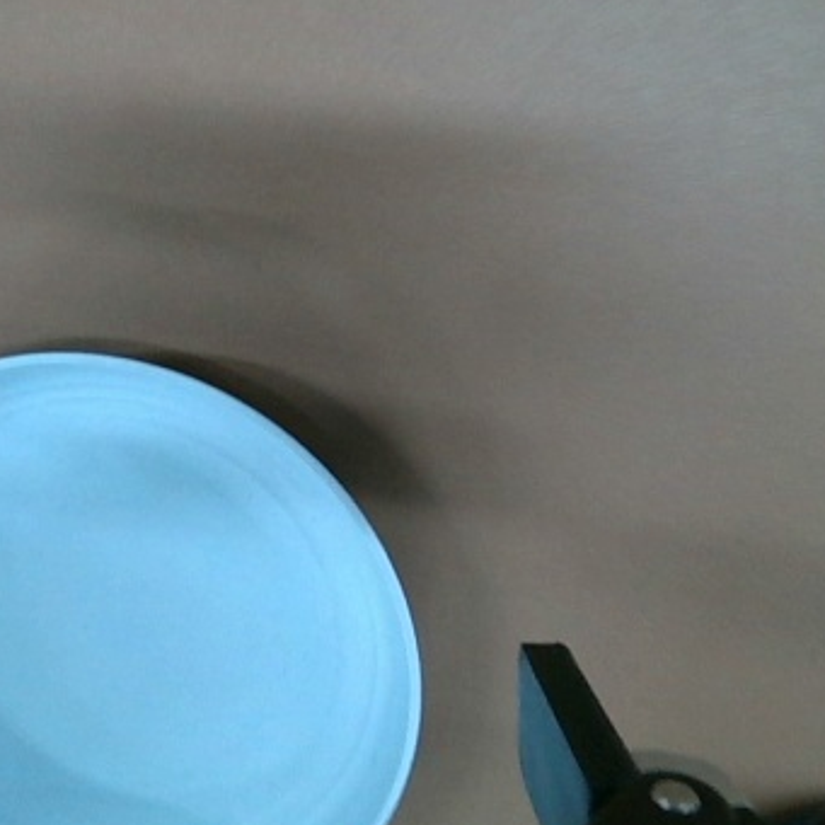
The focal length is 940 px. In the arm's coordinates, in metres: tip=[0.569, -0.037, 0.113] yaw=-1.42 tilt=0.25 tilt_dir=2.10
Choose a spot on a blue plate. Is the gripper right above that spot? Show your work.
Blue plate: pixel (163, 591)
Where the gripper would land: (359, 439)
Gap right in the image ≈ -0.063 m
Gap up in the image ≈ -0.053 m
Image right, in the arm's axes = (cos(yaw), sin(yaw)) = (cos(-1.42), sin(-1.42)) = (0.150, -0.989)
Image up, in the arm's axes = (-sin(yaw), cos(yaw)) = (0.989, 0.150)
Move = gap right × image right + gap up × image up = -0.063 × (0.150, -0.989) + (-0.053) × (0.989, 0.150) = (-0.062, 0.054) m
Target = tip + move = (0.569, -0.037) + (-0.062, 0.054) = (0.507, 0.017) m
Distance to move = √((-0.062)² + 0.054²) = 0.082 m
Lined up (within 0.02 m)? 0.082 ≥ 0.02, so no
